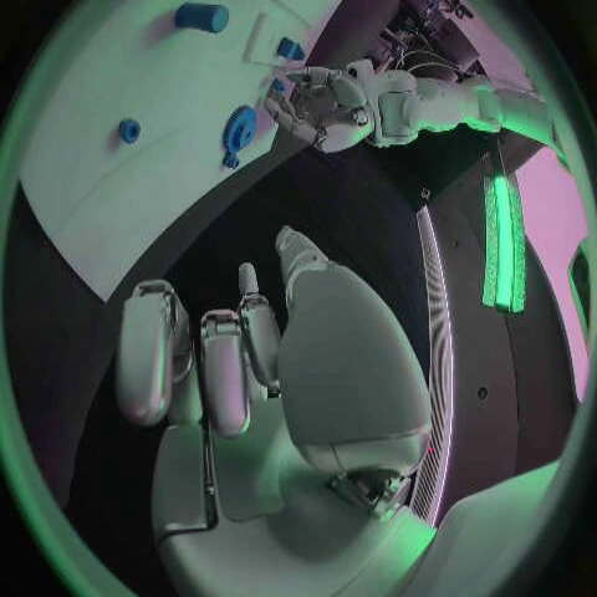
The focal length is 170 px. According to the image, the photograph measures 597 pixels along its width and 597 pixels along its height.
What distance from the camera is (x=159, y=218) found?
161mm

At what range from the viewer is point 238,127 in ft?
0.580

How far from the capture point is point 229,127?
169 millimetres

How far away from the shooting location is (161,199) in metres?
0.146

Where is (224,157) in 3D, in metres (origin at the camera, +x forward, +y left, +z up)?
(0.211, 0.108, 0.173)

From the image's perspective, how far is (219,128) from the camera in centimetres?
16.1

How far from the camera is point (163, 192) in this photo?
0.144m

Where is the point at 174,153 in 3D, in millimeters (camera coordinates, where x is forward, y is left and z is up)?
(125, 127, 122)

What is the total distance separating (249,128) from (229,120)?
3.6 centimetres

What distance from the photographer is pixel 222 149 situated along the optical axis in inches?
7.64

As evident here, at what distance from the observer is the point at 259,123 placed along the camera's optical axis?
9.05 inches

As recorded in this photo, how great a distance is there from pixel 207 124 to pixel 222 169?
91mm

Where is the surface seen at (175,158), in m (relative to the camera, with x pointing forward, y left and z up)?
(0.132, 0.130, 0.121)

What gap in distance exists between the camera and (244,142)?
0.663ft
